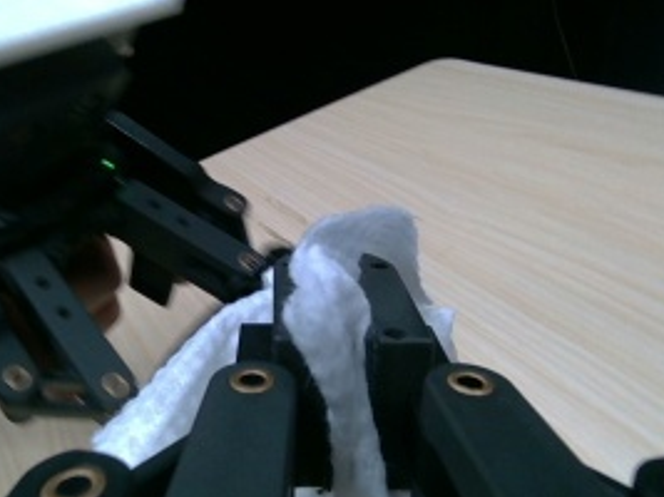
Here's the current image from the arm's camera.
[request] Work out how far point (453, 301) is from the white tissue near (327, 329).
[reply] approximately 24.2 cm
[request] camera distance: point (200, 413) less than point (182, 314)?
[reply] yes
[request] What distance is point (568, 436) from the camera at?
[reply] approximately 23.6 cm
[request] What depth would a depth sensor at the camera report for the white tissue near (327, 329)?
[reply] approximately 7.9 cm
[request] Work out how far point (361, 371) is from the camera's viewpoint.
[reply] approximately 8.0 cm
